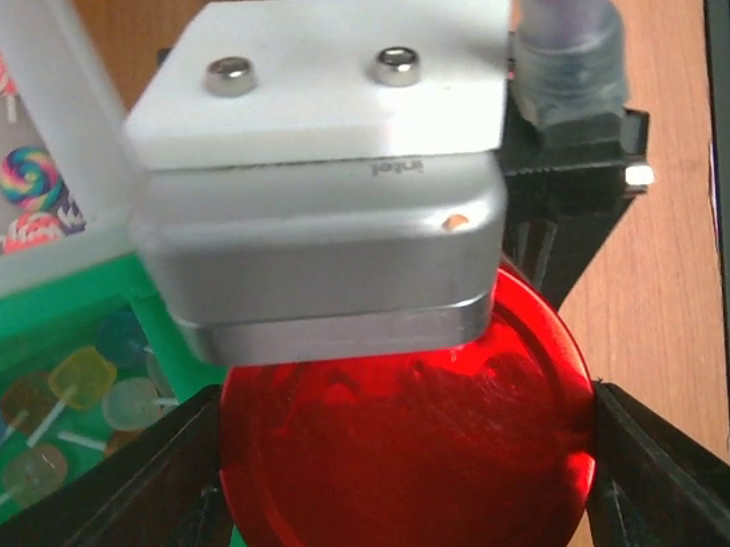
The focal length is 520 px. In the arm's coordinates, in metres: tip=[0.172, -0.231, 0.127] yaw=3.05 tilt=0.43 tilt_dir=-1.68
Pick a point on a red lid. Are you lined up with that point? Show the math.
Red lid: at (459, 446)
Where the gripper would land: (412, 417)
Gap right in the picture ≈ 0.007 m
Gap up in the picture ≈ -0.001 m
Picture right, in the arm's axes = (cos(yaw), sin(yaw)) = (cos(3.05), sin(3.05)) = (-0.996, 0.091)
Picture up, in the arm's axes = (-sin(yaw), cos(yaw)) = (-0.091, -0.996)
Move = gap right × picture right + gap up × picture up = 0.007 × (-0.996, 0.091) + (-0.001) × (-0.091, -0.996) = (-0.007, 0.002) m
Goal = tip + move = (0.172, -0.231) + (-0.007, 0.002) = (0.165, -0.229) m
Length of the move = √((-0.007)² + 0.002²) = 0.007 m
Lined up (within 0.02 m)? 0.007 < 0.02, so yes
